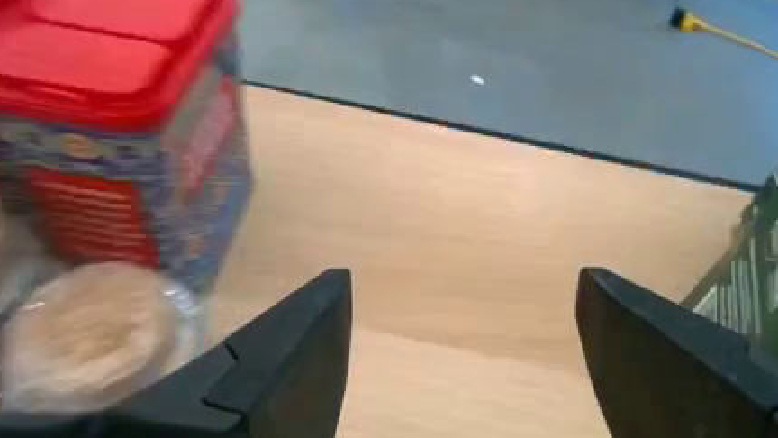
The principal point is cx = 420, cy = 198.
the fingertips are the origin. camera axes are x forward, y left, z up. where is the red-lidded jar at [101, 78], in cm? (2.3, 8.2, 4.5)
